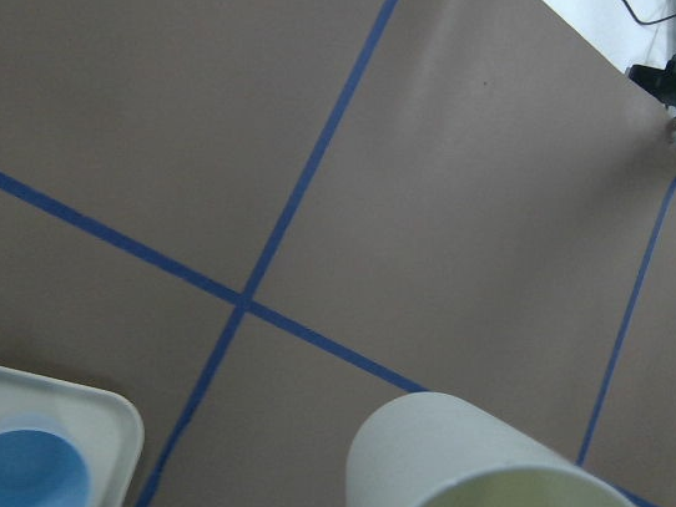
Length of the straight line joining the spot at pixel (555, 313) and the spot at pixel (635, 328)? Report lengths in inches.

That's roughly 4.9 in.

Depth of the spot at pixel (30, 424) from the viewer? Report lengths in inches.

I'd say 14.3 in.

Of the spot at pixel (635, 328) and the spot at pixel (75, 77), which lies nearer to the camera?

The closer one is the spot at pixel (75, 77).

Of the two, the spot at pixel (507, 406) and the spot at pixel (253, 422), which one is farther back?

The farther one is the spot at pixel (507, 406).

